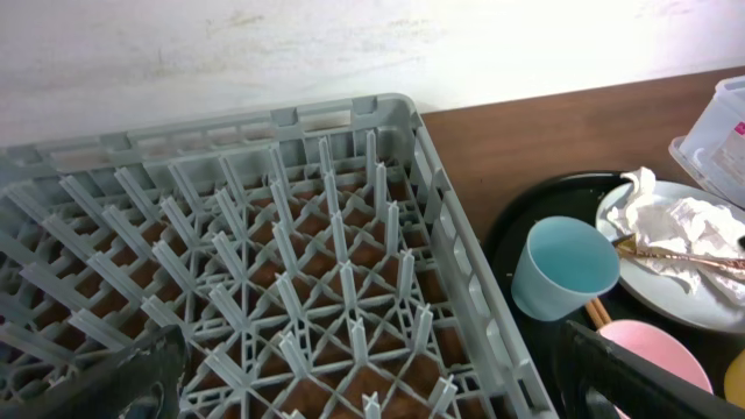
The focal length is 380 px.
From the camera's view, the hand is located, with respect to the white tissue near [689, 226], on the left.
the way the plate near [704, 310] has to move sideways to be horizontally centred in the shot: left.
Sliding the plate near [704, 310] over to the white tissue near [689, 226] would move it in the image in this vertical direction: up.
